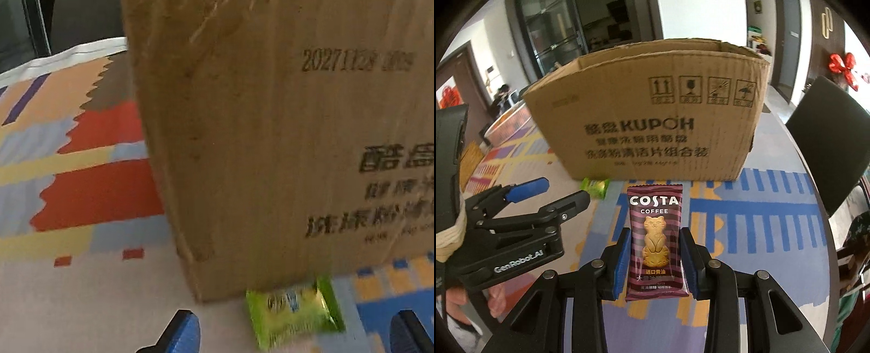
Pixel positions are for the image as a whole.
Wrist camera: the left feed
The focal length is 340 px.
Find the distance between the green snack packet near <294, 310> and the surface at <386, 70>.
Somewhere around 11.4cm.
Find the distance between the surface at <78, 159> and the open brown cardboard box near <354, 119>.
Somewhere around 24.1cm.
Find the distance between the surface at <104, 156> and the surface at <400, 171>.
Somewhere around 22.7cm.
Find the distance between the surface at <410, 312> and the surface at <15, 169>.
Somewhere around 32.5cm.
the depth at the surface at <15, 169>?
Somewhere near 27.9cm.
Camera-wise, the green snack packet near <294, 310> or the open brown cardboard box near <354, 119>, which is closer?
Should be the open brown cardboard box.
